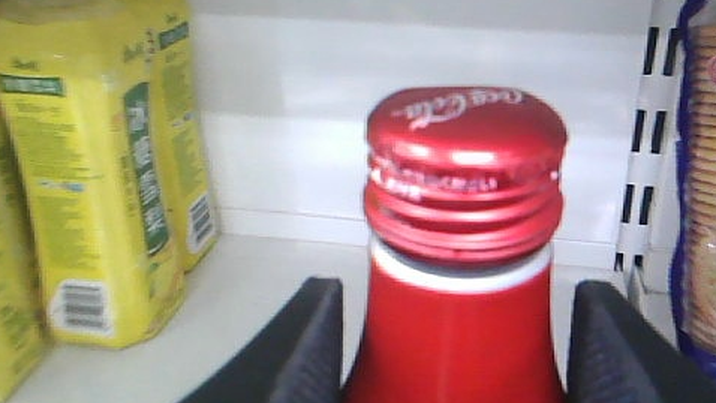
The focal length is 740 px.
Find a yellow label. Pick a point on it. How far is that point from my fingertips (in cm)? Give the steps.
Where the fingertips would meet: at (458, 331), depth ≈ 12.0 cm
Yellow label: at (69, 77), depth ≈ 32.9 cm
Ahead = object depth - fingertip depth = 32.9 - 12.0 = 20.9 cm
Right of the fingertips ≈ -17.0 cm
Down from the fingertips ≈ -6.0 cm
Distance = sqrt(ahead^2 + right^2 + down^2) = sqrt(20.9^2 + (-17.0)^2 + (-6.0)^2) = 27.6 cm
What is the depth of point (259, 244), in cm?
48.8
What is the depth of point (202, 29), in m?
0.440
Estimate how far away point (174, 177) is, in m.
0.427
